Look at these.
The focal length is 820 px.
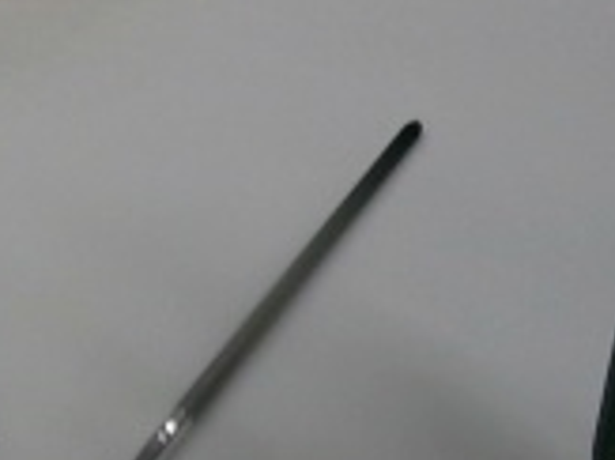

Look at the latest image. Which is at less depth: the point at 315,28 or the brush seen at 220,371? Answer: The brush seen at 220,371
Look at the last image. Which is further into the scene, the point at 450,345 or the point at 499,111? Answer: The point at 499,111
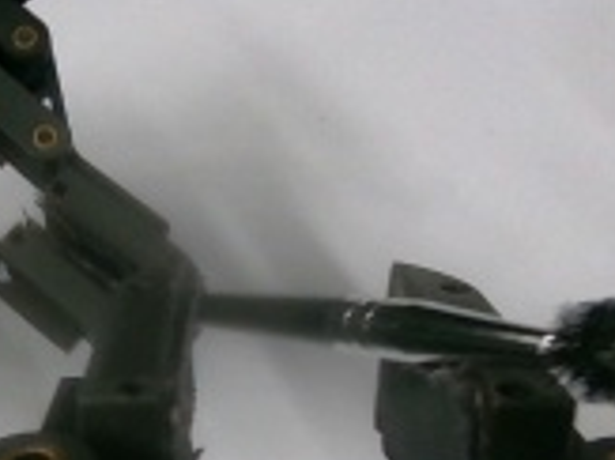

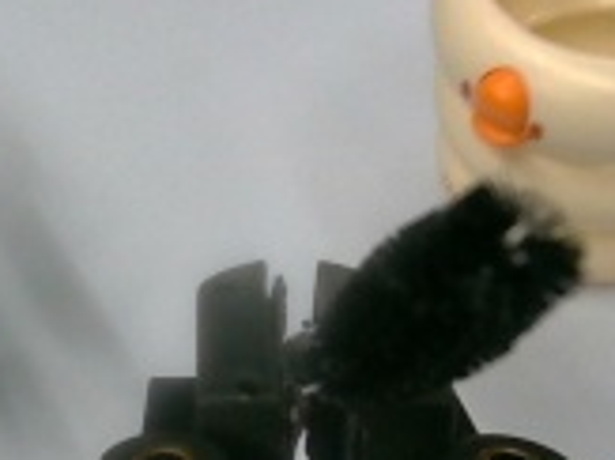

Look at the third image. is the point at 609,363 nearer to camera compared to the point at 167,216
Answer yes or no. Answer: Yes
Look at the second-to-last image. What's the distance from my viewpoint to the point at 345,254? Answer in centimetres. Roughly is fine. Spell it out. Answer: Twenty-seven centimetres
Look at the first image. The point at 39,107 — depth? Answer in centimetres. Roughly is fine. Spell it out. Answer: Twenty-six centimetres
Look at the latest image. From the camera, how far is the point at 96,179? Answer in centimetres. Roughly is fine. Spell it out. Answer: Thirty-five centimetres
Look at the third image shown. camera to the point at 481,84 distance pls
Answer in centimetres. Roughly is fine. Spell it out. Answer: Twenty-two centimetres
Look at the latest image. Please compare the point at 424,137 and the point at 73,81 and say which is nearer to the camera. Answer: The point at 424,137
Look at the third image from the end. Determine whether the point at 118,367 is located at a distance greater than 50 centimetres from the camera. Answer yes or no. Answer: No
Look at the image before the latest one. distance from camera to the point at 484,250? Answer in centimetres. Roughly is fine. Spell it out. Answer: Twenty-five centimetres
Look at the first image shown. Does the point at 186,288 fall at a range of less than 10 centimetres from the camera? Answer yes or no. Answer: No
